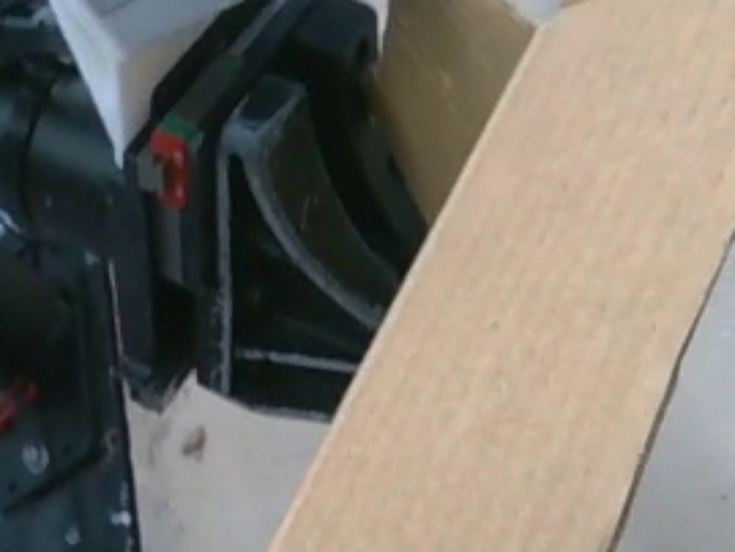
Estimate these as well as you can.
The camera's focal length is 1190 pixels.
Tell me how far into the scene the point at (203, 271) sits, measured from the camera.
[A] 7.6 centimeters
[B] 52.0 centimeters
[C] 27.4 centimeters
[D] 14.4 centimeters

[C]

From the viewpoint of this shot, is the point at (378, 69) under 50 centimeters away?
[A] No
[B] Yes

[B]

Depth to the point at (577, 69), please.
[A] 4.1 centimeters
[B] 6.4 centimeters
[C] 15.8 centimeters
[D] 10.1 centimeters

[C]

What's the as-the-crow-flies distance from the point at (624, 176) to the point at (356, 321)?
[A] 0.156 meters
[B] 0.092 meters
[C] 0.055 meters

[A]

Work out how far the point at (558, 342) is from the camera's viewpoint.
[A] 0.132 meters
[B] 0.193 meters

[A]

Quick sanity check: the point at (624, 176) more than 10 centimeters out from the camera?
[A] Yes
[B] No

[A]

